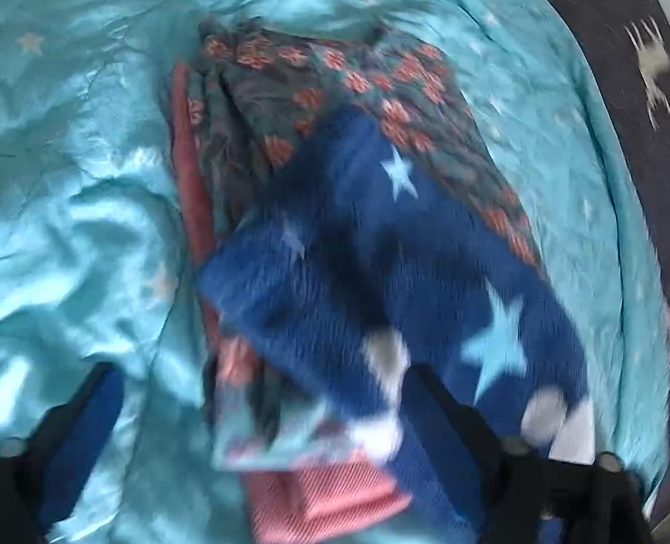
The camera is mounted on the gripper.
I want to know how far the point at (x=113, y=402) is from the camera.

Roughly 89 mm.

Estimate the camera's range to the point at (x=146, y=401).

Roughly 132 mm from the viewpoint.

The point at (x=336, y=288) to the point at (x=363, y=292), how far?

It's about 11 mm.

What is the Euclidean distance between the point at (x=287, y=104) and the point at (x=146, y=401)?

Roughly 143 mm.

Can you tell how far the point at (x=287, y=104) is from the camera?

Estimated at 168 mm.

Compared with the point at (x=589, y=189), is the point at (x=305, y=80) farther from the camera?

No.

